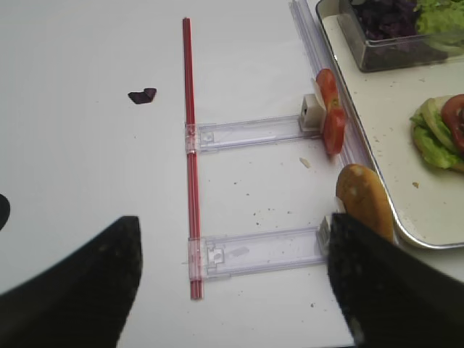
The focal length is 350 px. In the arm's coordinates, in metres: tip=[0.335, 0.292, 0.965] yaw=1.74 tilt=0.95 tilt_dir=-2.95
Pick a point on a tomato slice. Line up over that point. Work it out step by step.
Tomato slice: at (334, 126)
Where the gripper would land: (242, 329)
Offset right in the image ≈ 0.095 m
Offset up in the image ≈ 0.170 m
Image right, in the arm's axes = (cos(yaw), sin(yaw)) = (cos(1.74), sin(1.74)) = (-0.168, 0.986)
Image up, in the arm's axes = (-sin(yaw), cos(yaw)) = (-0.986, -0.168)
Move = offset right × image right + offset up × image up = 0.095 × (-0.168, 0.986) + 0.170 × (-0.986, -0.168) = (-0.184, 0.065) m
New position = tip + move = (0.335, 0.292) + (-0.184, 0.065) = (0.151, 0.357) m
Length of the move = √((-0.184)² + 0.065²) = 0.195 m
Lined up already (within 0.02 m)? 0.195 ≥ 0.02, so no
